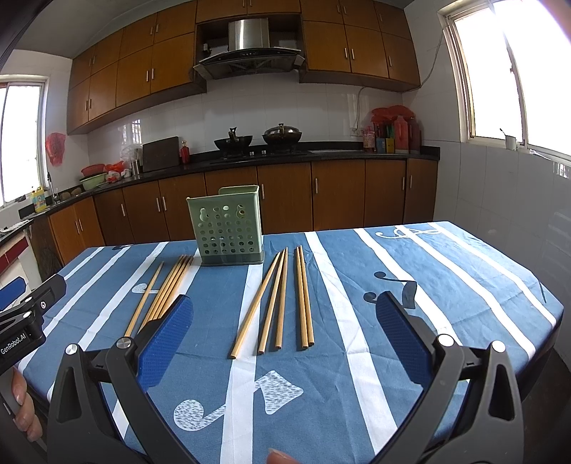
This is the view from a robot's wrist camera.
Distance from camera: which is greater, the point at (385, 381) or the point at (198, 90)?
Answer: The point at (198, 90).
So how far is the point at (198, 90) from the point at (361, 347)? (Unit: m)
Answer: 2.15 m.
What distance is the point at (344, 59) from the camera at? (Unit: m)
Answer: 1.36 m.
The point at (416, 68) is how far from the point at (385, 381)? (Unit: m)
Answer: 2.38 m.
What is the Euclidean distance between the point at (134, 119) and the point at (344, 59)? (Unit: m)
Answer: 2.13 m.
From this vantage point, how far off is the point at (361, 347)? (Unit: m)
Answer: 0.22 m.
Camera distance of the point at (427, 74)? (Unit: m)
Answer: 1.30 m.
